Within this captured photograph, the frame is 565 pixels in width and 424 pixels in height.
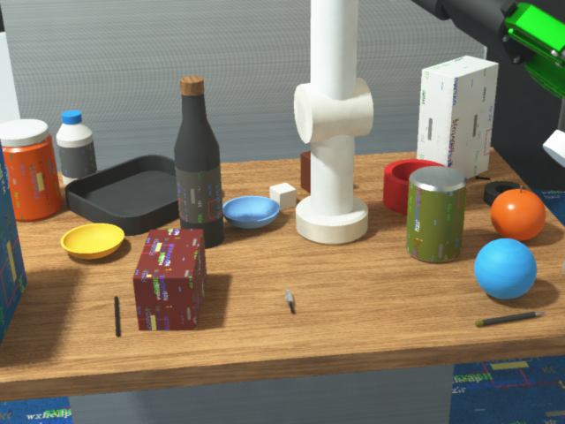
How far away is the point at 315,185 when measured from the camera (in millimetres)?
1106

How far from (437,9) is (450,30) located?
864 millimetres

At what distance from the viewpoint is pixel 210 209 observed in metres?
1.086

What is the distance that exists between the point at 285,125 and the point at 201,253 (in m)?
0.547

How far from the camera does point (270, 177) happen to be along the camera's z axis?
1316 millimetres

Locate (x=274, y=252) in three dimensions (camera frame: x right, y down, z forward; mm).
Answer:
(-10, 54, 1098)

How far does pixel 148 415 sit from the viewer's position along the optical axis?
1.745 m

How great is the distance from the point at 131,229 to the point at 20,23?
0.455 meters

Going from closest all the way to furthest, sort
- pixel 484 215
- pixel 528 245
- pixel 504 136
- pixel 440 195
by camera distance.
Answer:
pixel 440 195 → pixel 528 245 → pixel 484 215 → pixel 504 136

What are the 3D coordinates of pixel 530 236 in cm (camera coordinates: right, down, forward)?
(33.3, 3.3, 109.1)

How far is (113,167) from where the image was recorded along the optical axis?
1.292 meters

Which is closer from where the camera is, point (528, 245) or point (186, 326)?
point (186, 326)

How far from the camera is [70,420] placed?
2.177 metres

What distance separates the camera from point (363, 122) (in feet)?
3.460

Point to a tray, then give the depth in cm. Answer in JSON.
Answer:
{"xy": [128, 194], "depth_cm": 126.2}

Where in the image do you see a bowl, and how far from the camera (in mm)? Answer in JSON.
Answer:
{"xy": [93, 240], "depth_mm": 1128}

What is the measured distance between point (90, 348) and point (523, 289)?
1.652 ft

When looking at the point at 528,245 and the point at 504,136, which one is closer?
the point at 528,245

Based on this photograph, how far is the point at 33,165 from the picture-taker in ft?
3.788
